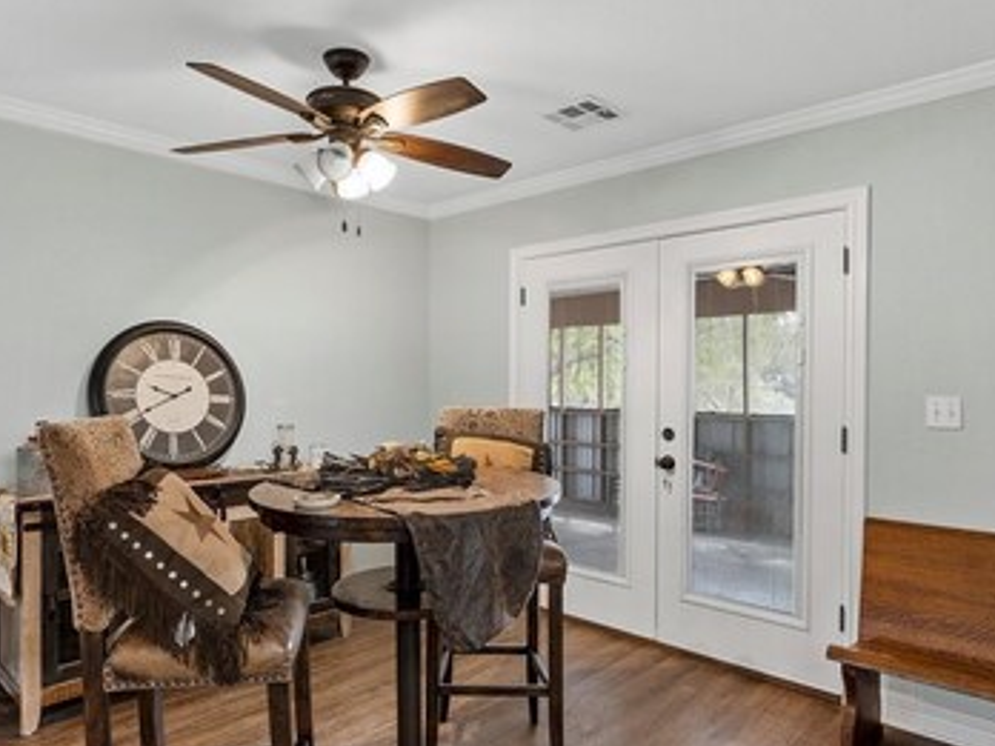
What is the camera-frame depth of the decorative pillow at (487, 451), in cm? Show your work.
Edge pixels: (450, 449), (535, 458)
Real span parallel to the image plane ≈ 34.8 cm
Apparent span = √((535 - 450)² + (458 - 449)²) = 85 px
Focal length ≈ 750 px
Depth = focal length · real span / apparent span = 750 · 34.8 / 85 = 307.1 cm
